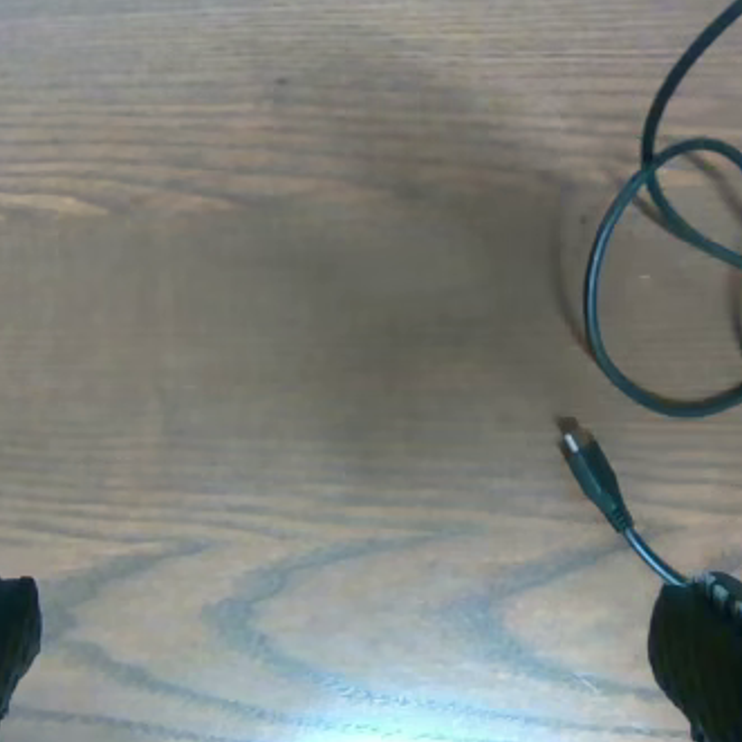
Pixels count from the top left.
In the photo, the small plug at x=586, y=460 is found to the right of the gripper.
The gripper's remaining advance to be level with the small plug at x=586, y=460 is 22.2 cm.
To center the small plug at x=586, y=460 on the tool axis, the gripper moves 11.3 cm right and 12.6 cm down.
